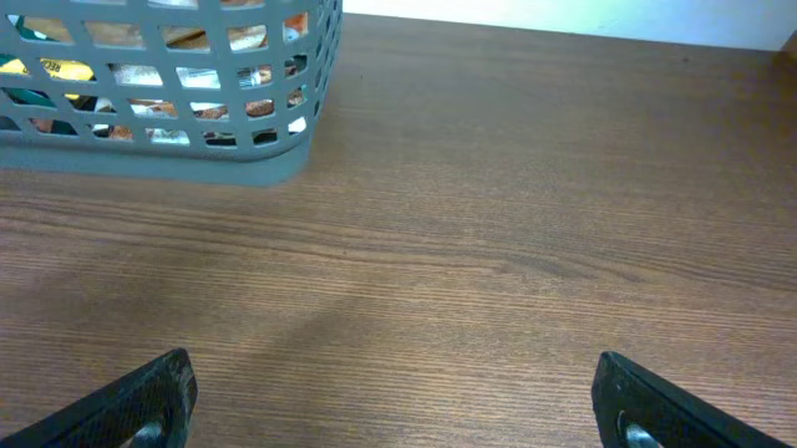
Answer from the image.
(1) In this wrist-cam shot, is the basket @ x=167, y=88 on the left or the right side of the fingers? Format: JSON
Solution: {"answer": "left"}
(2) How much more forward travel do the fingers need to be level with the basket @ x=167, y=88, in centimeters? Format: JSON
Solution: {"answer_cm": 17.3}
